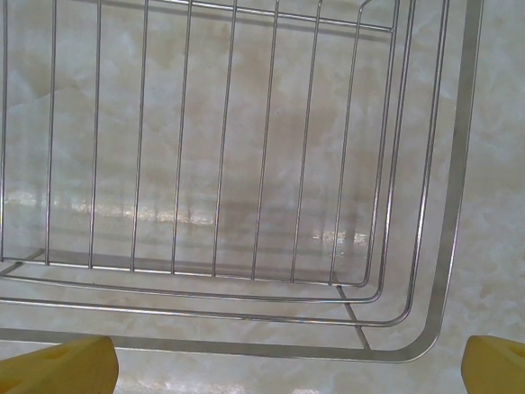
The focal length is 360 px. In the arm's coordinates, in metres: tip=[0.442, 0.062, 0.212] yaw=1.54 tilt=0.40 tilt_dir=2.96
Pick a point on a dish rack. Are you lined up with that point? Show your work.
Dish rack: at (289, 239)
Spot straight below the gripper: (272, 250)
Error right in the image ≈ 0.014 m
Error up in the image ≈ 0.008 m
Image right, in the arm's axes = (cos(yaw), sin(yaw)) = (cos(1.54), sin(1.54)) = (0.031, 1.000)
Image up, in the arm's axes = (-sin(yaw), cos(yaw)) = (-1.000, 0.031)
Move = error right × image right + error up × image up = 0.014 × (0.031, 1.000) + 0.008 × (-1.000, 0.031) = (-0.008, 0.014) m
Target = tip + move = (0.442, 0.062) + (-0.008, 0.014) = (0.434, 0.076) m
Distance to move = √((-0.008)² + 0.014²) = 0.016 m
Lined up (within 0.02 m)? 0.016 < 0.02, so yes
